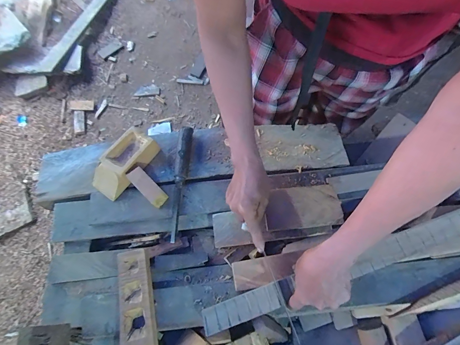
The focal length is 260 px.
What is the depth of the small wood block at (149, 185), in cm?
52.3
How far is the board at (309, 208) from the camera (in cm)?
48.9
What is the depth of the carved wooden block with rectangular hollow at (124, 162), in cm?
54.6
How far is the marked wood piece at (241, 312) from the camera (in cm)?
44.0
